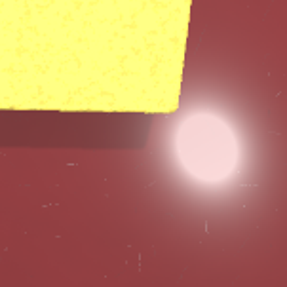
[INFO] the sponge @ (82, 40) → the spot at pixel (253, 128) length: 13.7cm
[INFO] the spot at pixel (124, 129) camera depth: 33.4cm
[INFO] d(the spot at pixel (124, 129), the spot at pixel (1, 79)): 9.4cm
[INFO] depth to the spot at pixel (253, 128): 34.9cm
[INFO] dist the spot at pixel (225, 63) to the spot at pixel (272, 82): 3.5cm
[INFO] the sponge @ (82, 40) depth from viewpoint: 26.2cm
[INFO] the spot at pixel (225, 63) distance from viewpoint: 32.5cm
